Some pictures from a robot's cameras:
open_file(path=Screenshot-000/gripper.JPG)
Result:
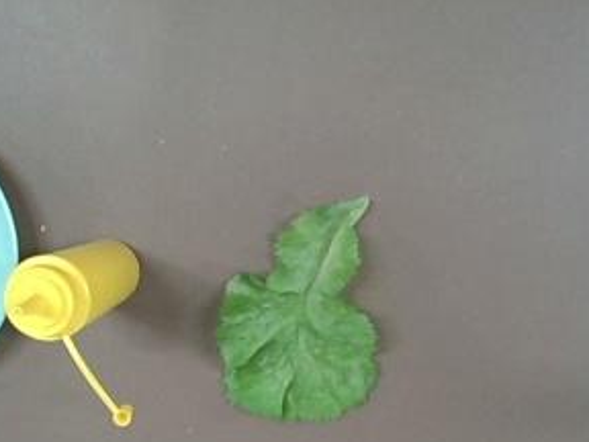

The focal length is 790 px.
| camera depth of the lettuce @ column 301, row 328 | 558 millimetres |
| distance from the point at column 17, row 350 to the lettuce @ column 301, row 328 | 211 millimetres |
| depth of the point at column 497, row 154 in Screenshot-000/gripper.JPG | 556 millimetres |
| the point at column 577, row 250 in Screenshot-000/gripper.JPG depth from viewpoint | 559 millimetres |
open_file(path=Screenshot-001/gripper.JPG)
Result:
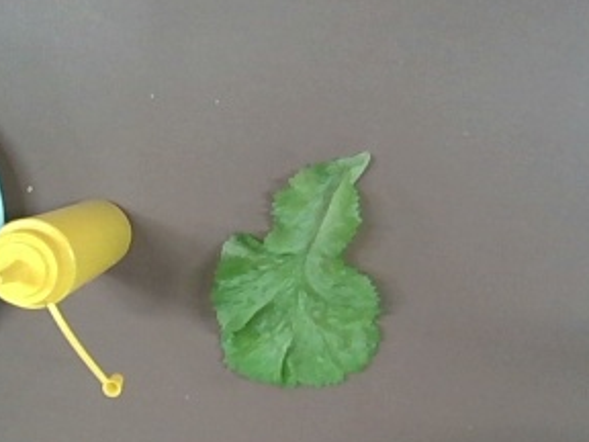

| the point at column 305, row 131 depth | 535 millimetres |
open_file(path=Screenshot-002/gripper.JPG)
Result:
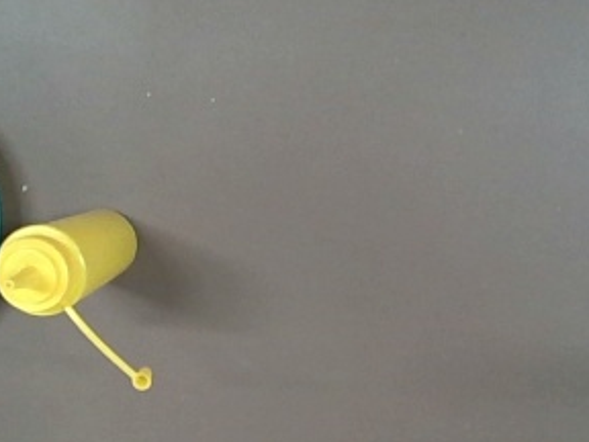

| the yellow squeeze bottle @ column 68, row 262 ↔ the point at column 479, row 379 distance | 303 millimetres |
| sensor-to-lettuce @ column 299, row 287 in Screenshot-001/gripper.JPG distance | 540 millimetres |
